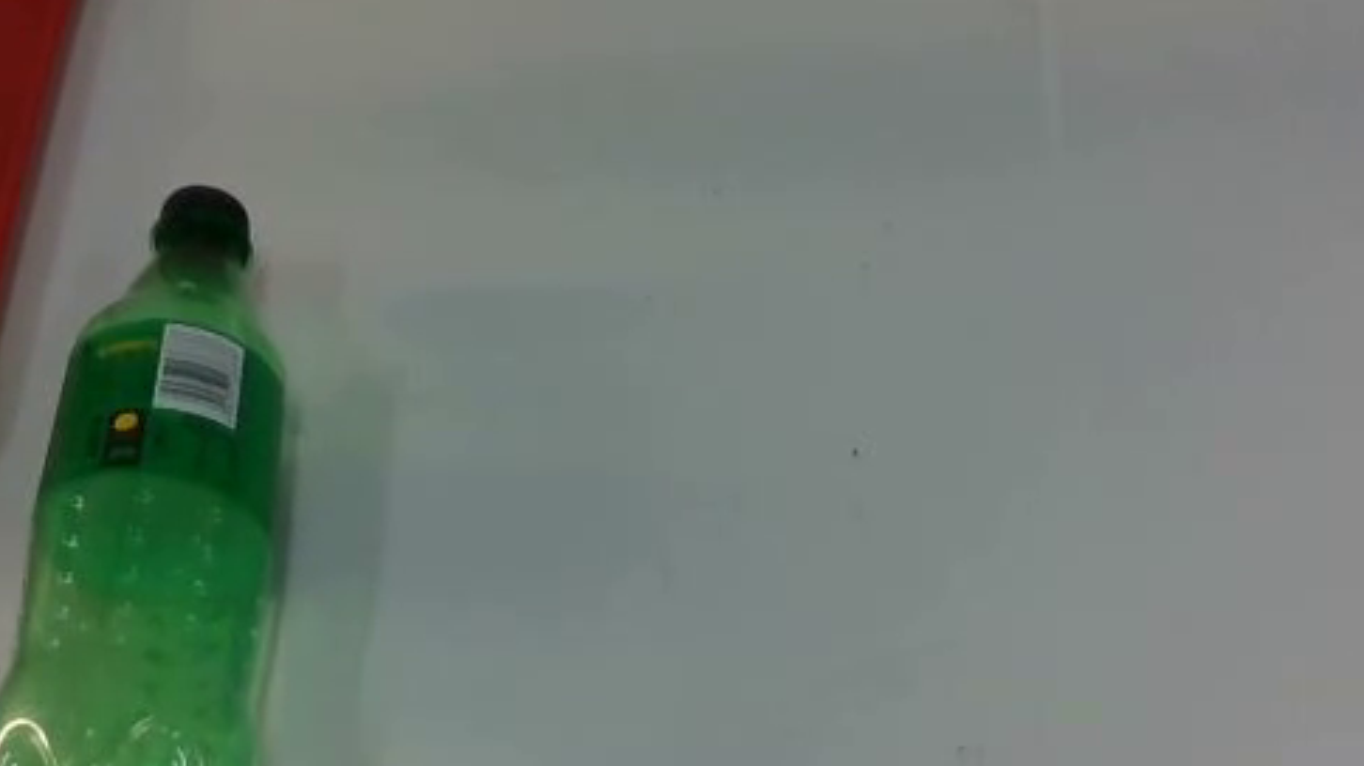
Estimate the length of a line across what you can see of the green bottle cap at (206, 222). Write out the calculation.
Real size ≈ 2.8 cm
Endpoints: (161, 216), (250, 228)
Size in pixels = √((250 - 161)² + (228 - 216)²) = 90 px
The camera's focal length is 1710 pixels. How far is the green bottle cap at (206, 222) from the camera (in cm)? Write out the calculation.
Depth = focal length × real size / size in pixels = 1710 × 2.8 / 90 = 53.2 cm
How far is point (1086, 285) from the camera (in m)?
0.578
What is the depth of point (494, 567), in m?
0.509
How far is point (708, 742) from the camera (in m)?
0.466
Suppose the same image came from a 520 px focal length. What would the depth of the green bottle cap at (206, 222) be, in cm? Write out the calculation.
Depth = focal length × real size / size in pixels = 520 × 2.8 / 90 = 16.2 cm
